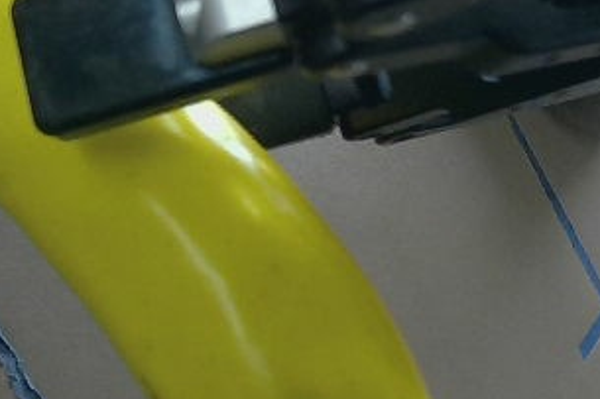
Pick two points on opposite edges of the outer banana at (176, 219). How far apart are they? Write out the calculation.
True size ≈ 3.9 cm
Edges: (77, 290), (266, 156)
Size in the image = √((266 - 77)² + (290 - 156)²) = 232 px
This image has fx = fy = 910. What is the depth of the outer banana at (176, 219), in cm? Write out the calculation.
Depth = focal length × true size / size in the image = 910 × 3.9 / 232 = 15.3 cm
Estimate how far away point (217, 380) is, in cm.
14.0
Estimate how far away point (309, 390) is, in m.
0.14
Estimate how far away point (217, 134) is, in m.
0.16
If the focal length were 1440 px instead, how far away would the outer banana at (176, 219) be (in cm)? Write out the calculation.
Depth = focal length × true size / size in the image = 1440 × 3.9 / 232 = 24.2 cm
